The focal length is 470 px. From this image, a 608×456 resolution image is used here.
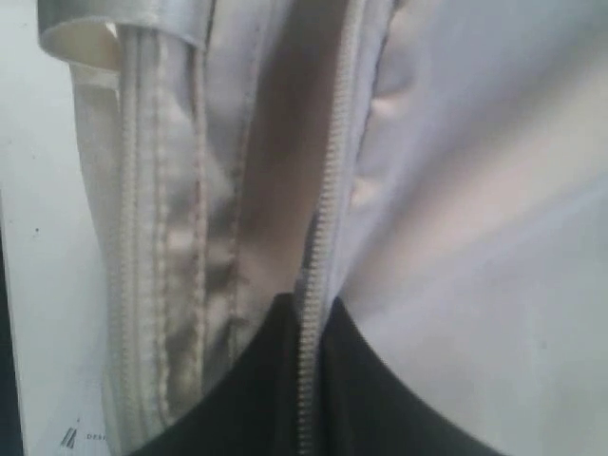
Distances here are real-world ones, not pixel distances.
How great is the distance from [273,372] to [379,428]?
2.3cm

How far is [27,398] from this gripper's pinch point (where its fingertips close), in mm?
145

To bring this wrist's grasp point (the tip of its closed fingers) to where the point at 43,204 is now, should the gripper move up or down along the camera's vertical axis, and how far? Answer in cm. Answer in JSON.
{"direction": "up", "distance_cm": 3.5}

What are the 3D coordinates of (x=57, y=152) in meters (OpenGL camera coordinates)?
(-0.102, 0.023, -0.197)

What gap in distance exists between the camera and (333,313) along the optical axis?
0.338ft

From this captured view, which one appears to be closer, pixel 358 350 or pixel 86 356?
pixel 358 350

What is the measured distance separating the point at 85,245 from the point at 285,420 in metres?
0.16

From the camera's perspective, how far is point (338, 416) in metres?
0.07

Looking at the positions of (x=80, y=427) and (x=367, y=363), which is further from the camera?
(x=80, y=427)

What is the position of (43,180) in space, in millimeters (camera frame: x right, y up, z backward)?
(-107, 12, -195)

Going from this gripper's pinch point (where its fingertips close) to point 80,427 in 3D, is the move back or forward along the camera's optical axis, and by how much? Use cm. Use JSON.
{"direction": "forward", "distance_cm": 7.9}

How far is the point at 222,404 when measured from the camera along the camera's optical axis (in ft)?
0.23

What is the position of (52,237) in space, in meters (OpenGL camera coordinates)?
(-0.104, -0.012, -0.196)

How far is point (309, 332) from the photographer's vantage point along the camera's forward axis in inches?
3.75

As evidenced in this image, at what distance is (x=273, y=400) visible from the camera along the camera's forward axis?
0.07m

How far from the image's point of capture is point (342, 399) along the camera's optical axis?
0.239ft

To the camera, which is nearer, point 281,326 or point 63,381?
point 281,326

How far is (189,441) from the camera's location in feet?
0.20

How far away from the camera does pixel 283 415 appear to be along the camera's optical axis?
0.07 meters

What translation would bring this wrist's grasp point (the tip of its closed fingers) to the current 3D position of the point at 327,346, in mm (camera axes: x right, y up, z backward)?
(3, 7, 30)

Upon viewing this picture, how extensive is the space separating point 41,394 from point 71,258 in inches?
2.27

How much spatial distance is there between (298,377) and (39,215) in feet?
0.51

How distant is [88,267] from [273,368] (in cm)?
14.4
